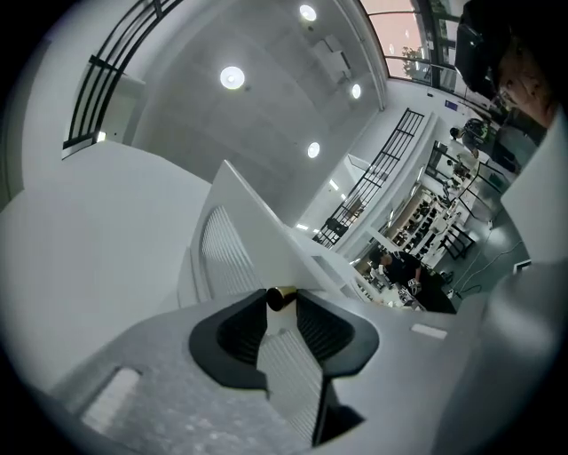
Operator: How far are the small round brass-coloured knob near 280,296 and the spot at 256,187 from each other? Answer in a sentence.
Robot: I get 5.53 m.
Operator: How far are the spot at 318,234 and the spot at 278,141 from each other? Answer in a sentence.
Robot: I get 4.10 m.
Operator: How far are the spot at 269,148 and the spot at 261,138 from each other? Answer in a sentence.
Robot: I get 0.50 m.
